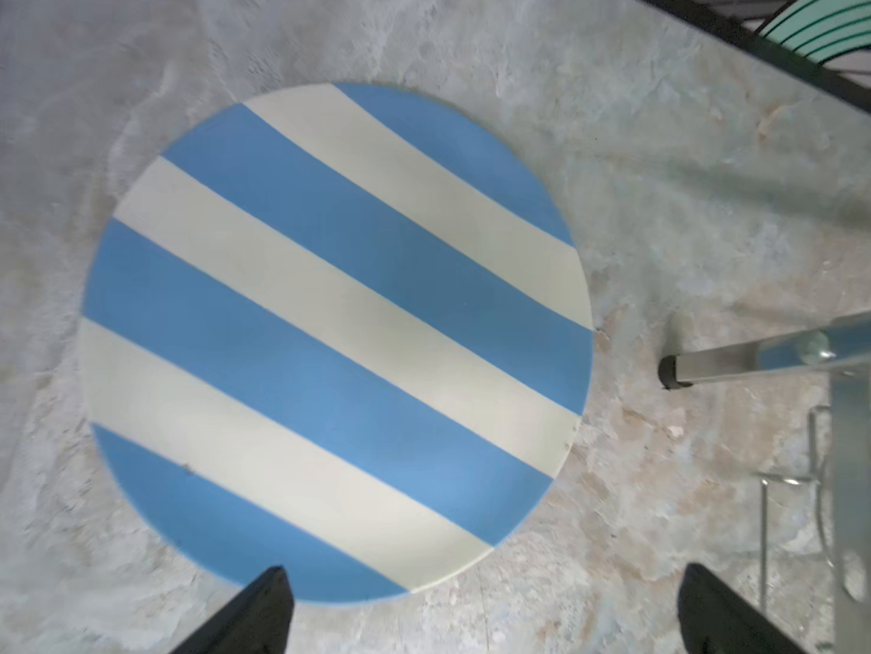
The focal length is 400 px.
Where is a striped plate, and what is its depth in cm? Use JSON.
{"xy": [336, 337], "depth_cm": 17.1}
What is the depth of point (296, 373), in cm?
16.6
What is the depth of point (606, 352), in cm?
19.8
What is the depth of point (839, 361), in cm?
11.9
